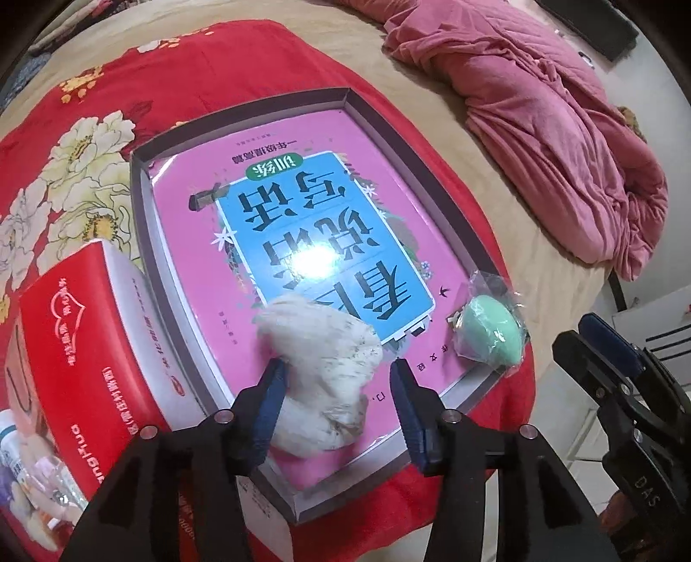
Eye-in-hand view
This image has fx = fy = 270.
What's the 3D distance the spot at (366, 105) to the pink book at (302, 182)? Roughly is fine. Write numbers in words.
eleven centimetres

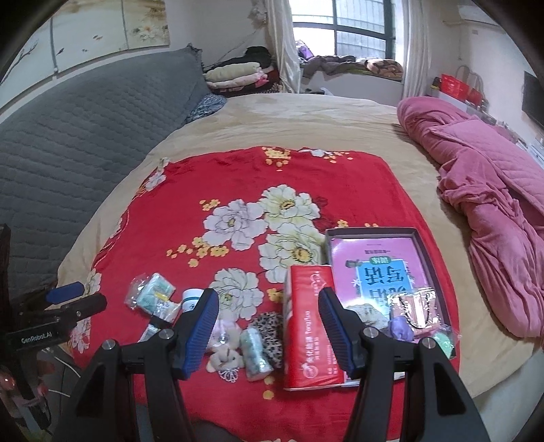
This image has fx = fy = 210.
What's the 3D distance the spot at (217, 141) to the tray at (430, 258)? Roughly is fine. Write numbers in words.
eighty-eight centimetres

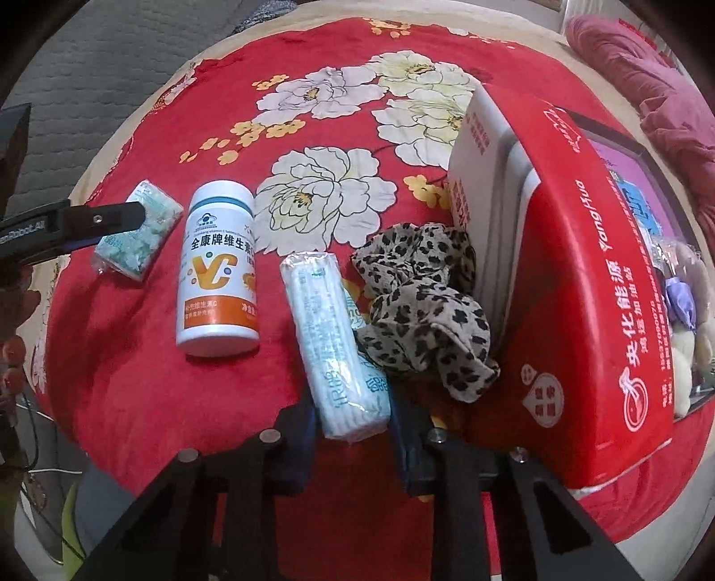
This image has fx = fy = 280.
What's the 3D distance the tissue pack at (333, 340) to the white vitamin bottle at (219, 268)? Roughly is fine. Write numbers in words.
eight centimetres

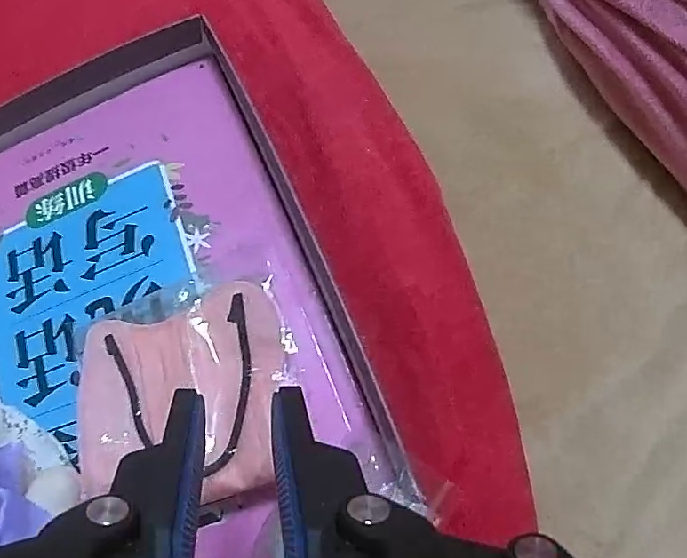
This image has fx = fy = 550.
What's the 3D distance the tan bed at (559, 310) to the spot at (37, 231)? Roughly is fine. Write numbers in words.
twenty-six centimetres

